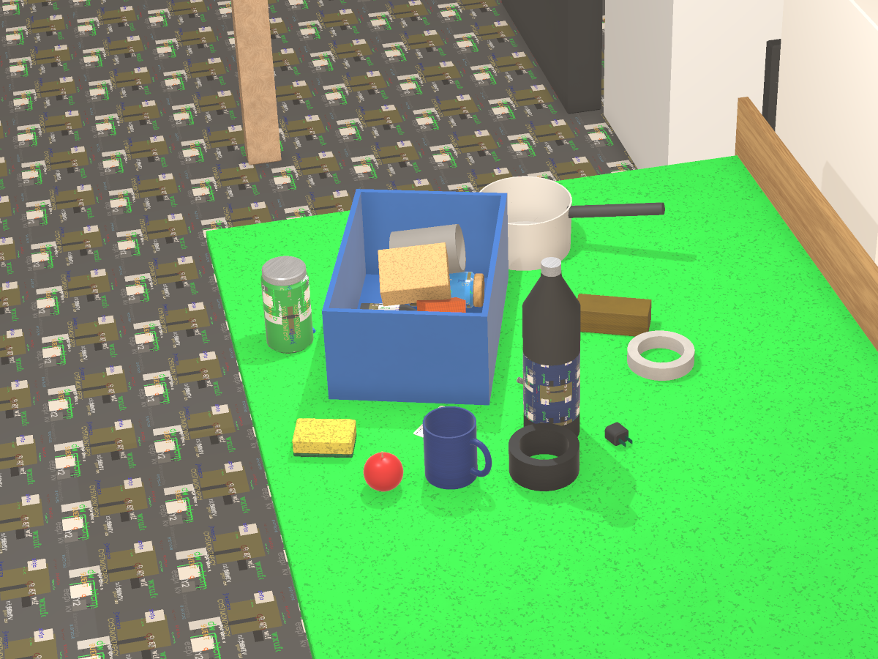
Estimate the distance between the camera and the spot at pixel (265, 270).
Maybe 3.37 metres.
Estimate how far the jar seen at (287, 304) lies from the pot seen at (551, 217) in the physical scene.
They're about 0.60 metres apart.
How much deeper does the spot at pixel (259, 3) sit in the image than the pot seen at (551, 217)?
The spot at pixel (259, 3) is farther by 1.36 metres.
what is distance of the jar seen at (287, 304) to the camera
Close to 3.37 metres.
I need to know if the spot at pixel (479, 365) is closer than 1 metre to the camera. Write 1 for yes and 0 for no.
0
Looking at this photo, what's the depth of the spot at pixel (497, 209)?
I'd say 3.52 metres.
